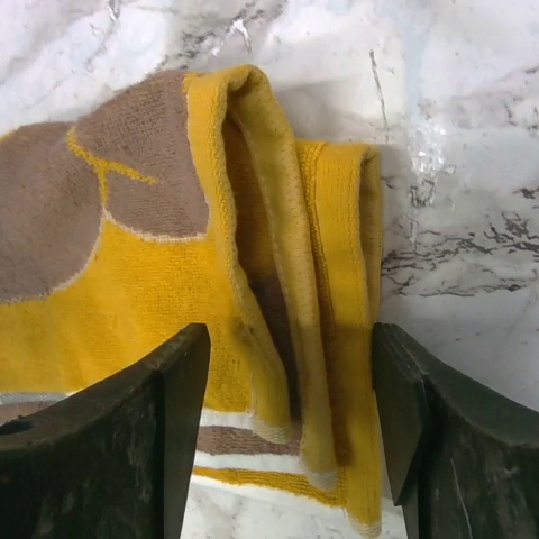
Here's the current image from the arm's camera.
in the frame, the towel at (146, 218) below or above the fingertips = above
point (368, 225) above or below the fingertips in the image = above
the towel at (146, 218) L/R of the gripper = left
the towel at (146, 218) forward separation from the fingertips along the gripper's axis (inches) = 1.5
